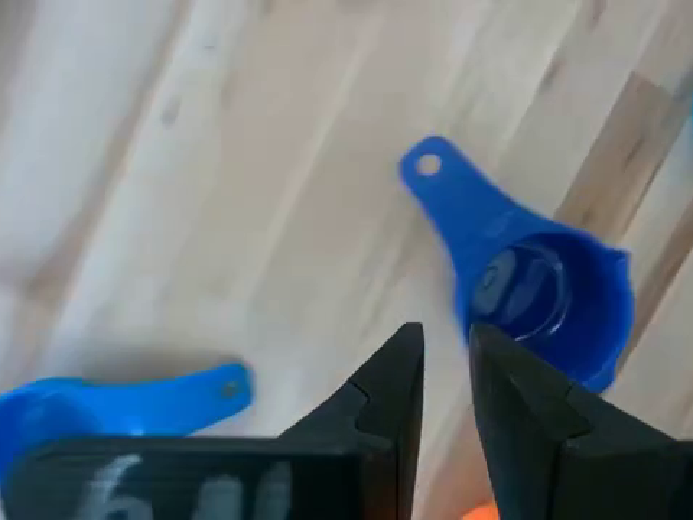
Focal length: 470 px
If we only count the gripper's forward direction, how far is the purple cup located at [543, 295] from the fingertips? 156 millimeters
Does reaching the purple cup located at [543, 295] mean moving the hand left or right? Right
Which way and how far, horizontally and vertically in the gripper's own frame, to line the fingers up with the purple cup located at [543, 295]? Right: 69 millimeters, down: 56 millimeters
